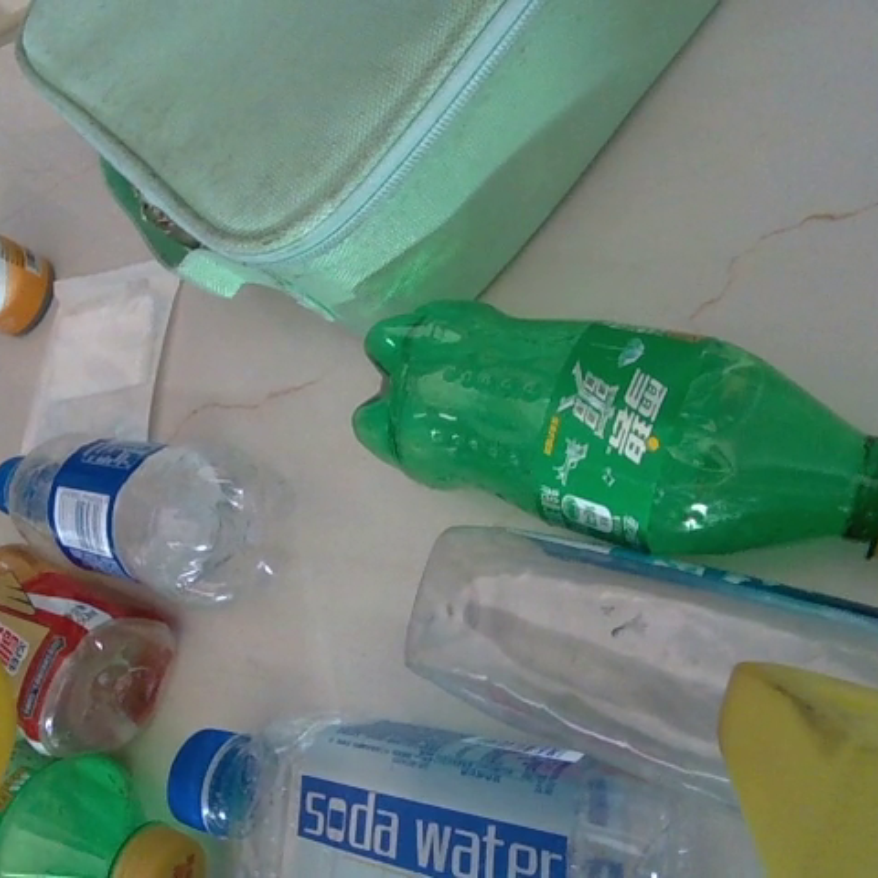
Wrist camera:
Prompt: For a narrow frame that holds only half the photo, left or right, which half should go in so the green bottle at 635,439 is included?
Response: Right.

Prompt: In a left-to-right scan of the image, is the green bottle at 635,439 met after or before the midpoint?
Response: After.

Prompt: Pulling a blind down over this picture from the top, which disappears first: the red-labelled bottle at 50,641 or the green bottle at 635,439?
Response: The green bottle.

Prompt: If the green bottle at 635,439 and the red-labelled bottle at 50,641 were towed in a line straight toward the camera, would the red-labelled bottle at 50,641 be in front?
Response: No.

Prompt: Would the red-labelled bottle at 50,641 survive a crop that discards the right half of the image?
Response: Yes.

